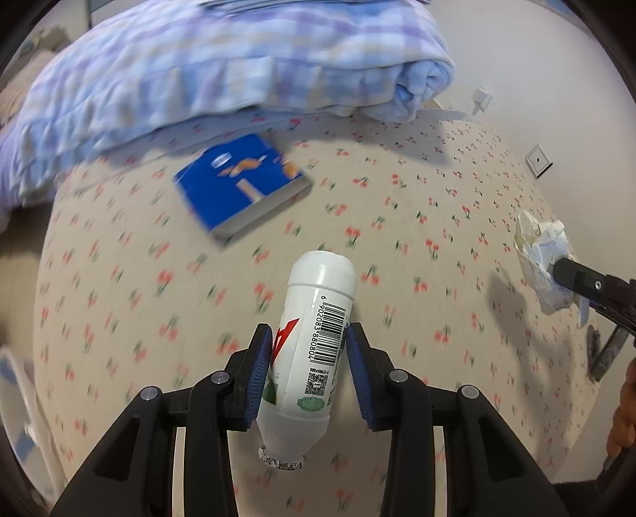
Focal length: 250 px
1. Can you estimate how wide the white plastic bottle actually is (cm)? Roughly is fine.
3 cm.
